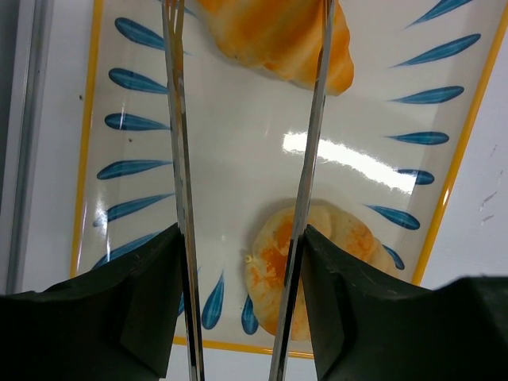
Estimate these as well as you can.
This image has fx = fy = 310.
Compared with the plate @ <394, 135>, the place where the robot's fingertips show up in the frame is lower.
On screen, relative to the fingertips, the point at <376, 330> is lower.
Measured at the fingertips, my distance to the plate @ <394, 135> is 15 cm.
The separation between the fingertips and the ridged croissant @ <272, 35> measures 12 cm.
